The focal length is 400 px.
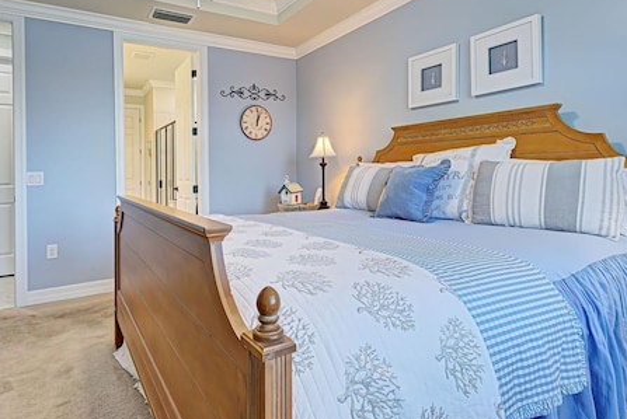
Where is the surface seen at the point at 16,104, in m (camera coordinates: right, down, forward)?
(-2.49, -0.88, 3.08)

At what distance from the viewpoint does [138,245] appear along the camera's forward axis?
5.97 feet

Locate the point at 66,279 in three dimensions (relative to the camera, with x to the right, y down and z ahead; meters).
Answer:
(-2.23, 0.63, 3.36)

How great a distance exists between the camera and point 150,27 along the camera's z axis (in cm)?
368

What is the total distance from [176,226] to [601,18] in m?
2.41

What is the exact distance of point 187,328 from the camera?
108 centimetres

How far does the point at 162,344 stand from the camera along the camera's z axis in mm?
1385

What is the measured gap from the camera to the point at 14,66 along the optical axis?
10.1 feet

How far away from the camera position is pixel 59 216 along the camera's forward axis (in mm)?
3318

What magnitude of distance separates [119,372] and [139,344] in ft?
1.61

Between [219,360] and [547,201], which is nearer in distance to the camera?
[219,360]

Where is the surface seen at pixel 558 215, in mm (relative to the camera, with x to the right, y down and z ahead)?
(1073, 26, 1914)

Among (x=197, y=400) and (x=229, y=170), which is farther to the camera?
(x=229, y=170)

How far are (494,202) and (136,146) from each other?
6.10 meters

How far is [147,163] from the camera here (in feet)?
21.8

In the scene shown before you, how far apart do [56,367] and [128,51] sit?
12.0 feet

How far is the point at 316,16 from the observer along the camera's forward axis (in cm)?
370

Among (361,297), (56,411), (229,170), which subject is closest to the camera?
(361,297)

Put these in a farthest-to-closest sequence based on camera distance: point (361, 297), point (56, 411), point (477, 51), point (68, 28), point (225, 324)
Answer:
1. point (68, 28)
2. point (477, 51)
3. point (56, 411)
4. point (361, 297)
5. point (225, 324)

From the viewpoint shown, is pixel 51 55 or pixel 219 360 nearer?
pixel 219 360

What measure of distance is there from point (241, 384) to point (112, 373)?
1.73m

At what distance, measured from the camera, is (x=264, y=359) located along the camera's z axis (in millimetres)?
657

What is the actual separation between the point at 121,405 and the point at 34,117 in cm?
266
